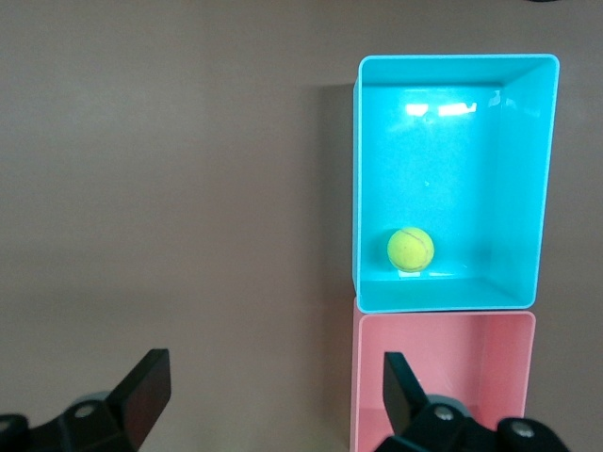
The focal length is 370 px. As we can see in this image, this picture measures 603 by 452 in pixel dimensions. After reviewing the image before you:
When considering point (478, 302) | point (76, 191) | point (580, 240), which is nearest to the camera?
point (478, 302)

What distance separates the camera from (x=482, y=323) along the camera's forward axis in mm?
592

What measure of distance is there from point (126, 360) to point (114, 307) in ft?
0.30

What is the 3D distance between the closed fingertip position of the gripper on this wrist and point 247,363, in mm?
469

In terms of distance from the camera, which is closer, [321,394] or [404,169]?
[404,169]

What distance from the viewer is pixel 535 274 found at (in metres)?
0.48

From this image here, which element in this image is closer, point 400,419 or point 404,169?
point 400,419

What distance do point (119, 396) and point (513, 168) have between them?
555 mm

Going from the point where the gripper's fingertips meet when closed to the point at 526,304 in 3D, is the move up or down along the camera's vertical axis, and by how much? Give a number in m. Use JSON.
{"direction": "down", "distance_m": 0.044}

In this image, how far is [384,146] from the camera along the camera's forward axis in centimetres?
54.3

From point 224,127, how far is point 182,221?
0.15m

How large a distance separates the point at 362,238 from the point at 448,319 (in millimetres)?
197

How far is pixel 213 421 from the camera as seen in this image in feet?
2.01

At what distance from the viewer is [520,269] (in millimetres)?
505

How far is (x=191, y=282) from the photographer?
0.57 m

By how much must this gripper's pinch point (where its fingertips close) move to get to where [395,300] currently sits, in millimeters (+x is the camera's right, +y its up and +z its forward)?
(137, -42, 340)

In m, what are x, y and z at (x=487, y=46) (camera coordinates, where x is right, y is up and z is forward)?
(0.265, 0.261, 0.520)

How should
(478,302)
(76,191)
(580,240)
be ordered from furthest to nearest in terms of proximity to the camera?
(580,240), (76,191), (478,302)

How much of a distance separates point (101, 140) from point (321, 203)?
336 millimetres

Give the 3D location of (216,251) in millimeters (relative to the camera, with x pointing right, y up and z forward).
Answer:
(-135, -38, 562)

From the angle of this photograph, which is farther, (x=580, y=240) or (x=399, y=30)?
(x=580, y=240)

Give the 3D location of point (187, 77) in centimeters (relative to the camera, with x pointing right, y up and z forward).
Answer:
(-16.5, 21.3, 51.6)

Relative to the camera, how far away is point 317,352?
595 mm

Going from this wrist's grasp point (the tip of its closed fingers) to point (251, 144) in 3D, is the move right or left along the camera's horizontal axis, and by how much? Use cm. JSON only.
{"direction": "left", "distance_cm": 6.7}

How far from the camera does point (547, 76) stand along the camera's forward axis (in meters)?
0.45

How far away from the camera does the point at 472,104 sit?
21.09 inches

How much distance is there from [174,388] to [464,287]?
1.607 ft
